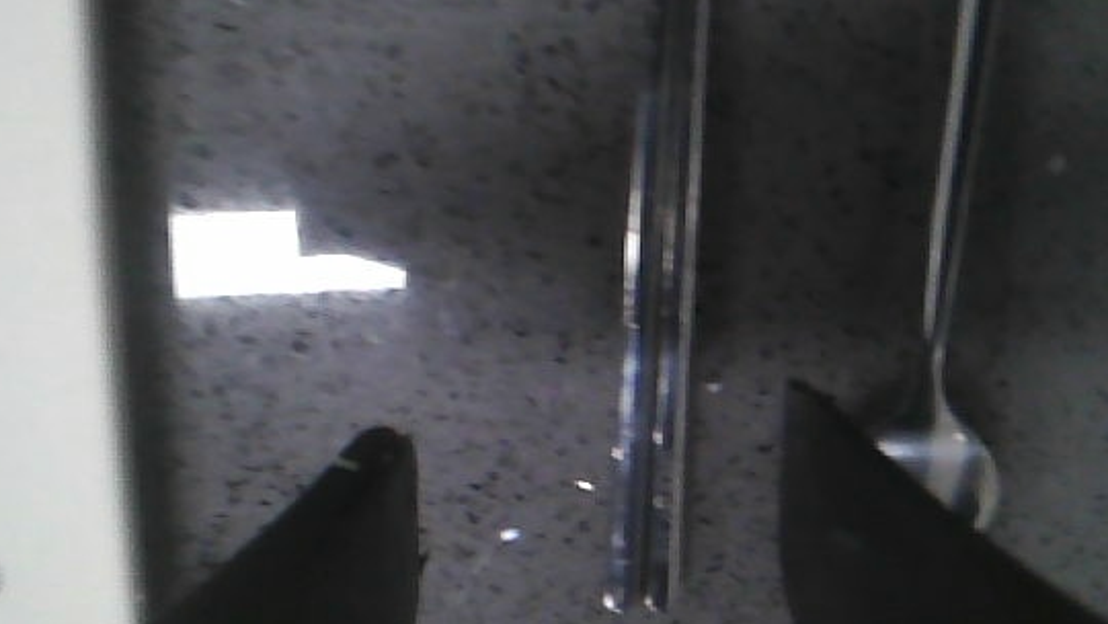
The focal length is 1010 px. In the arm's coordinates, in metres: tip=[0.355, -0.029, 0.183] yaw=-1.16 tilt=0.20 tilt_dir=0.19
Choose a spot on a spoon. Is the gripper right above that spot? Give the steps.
Spoon: pixel (926, 438)
Spot straight below the gripper: (589, 334)
Gap right in the image ≈ 0.063 m
Gap up in the image ≈ -0.022 m
Image right, in the arm's axes = (cos(yaw), sin(yaw)) = (cos(-1.16), sin(-1.16)) = (0.399, -0.917)
Image up, in the arm's axes = (-sin(yaw), cos(yaw)) = (0.917, 0.399)
Move = gap right × image right + gap up × image up = 0.063 × (0.399, -0.917) + (-0.022) × (0.917, 0.399) = (0.005, -0.067) m
New position = tip + move = (0.355, -0.029) + (0.005, -0.067) = (0.360, -0.096) m
Length of the move = √(0.005² + (-0.067)²) = 0.067 m
Lined up (within 0.02 m)? 0.067 ≥ 0.02, so no
